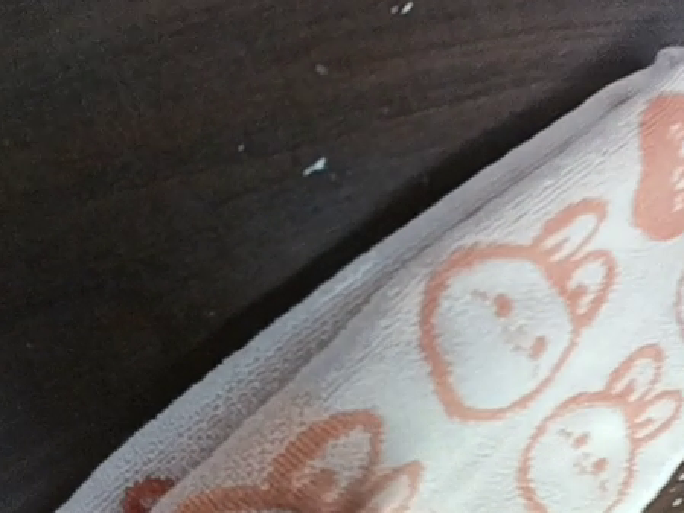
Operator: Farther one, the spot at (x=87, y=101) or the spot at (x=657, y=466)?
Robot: The spot at (x=657, y=466).
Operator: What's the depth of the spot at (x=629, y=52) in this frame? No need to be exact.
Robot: 143 mm.
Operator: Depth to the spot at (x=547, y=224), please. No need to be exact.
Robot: 117 mm.
